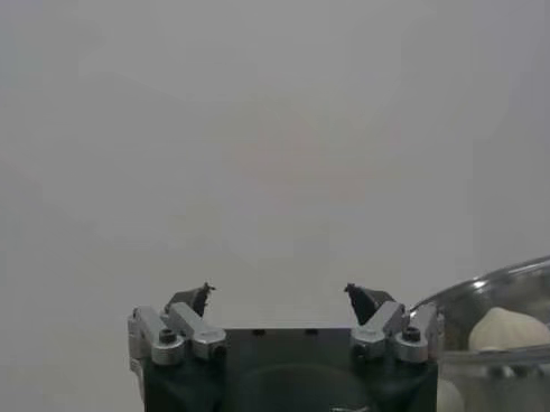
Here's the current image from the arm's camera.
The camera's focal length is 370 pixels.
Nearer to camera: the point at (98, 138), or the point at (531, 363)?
point at (531, 363)
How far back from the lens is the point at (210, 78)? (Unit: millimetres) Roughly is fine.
626
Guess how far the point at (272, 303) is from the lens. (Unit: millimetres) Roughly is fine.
608
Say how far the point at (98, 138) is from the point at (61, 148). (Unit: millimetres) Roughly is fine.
58
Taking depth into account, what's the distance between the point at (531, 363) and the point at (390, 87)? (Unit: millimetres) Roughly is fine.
561
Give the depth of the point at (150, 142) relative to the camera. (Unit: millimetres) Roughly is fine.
596
